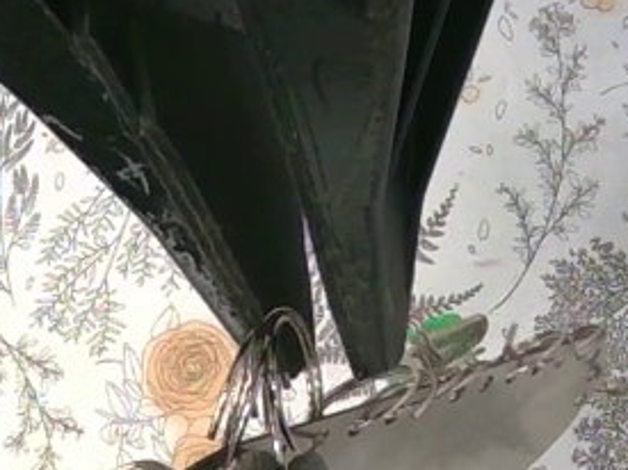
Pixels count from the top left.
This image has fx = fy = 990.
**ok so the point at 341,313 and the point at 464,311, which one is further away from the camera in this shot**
the point at 464,311

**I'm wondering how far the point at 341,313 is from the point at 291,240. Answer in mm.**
approx. 16 millimeters

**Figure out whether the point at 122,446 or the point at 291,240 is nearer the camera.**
the point at 291,240

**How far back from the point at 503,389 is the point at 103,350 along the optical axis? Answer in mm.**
approx. 207 millimeters

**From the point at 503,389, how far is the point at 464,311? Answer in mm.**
approx. 186 millimeters

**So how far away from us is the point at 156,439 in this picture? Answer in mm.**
approx. 389 millimeters

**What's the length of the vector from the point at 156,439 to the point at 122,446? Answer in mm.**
approx. 15 millimeters

